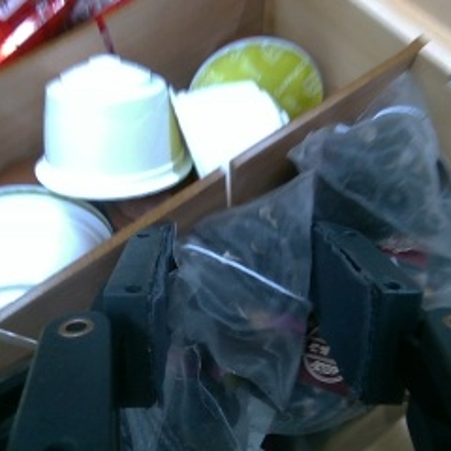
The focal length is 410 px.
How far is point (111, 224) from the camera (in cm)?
13.6
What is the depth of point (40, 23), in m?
0.135
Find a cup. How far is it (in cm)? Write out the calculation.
Pixel: (115, 156)
Edge pixels: (81, 65), (123, 197)
Size in pixels = √((123 − 81)² + (197 − 65)²) = 139 px
True size ≈ 4.3 cm
Depth = focal length × true size / size in pixels = 410 × 4.3 / 139 = 12.7 cm
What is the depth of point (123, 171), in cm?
12.1
